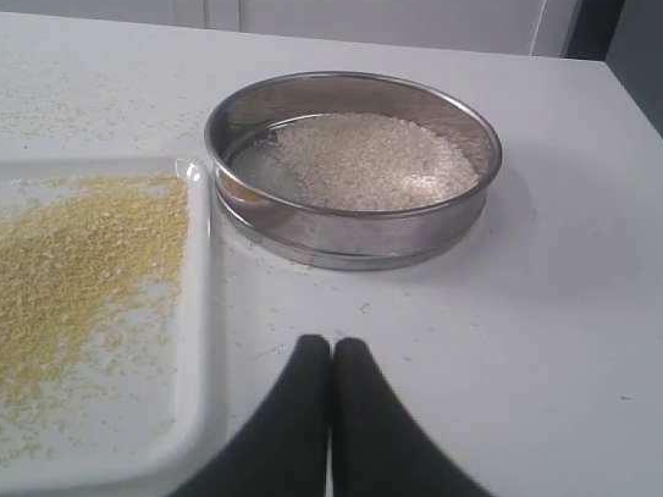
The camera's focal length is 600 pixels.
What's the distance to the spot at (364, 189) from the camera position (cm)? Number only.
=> 45.0
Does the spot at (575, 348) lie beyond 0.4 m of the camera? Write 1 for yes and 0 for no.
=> 0
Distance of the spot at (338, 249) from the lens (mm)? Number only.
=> 374
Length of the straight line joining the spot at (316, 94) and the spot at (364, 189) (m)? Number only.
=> 0.114
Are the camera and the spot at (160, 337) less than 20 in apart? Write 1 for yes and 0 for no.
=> 1
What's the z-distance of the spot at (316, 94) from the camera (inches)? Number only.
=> 20.2
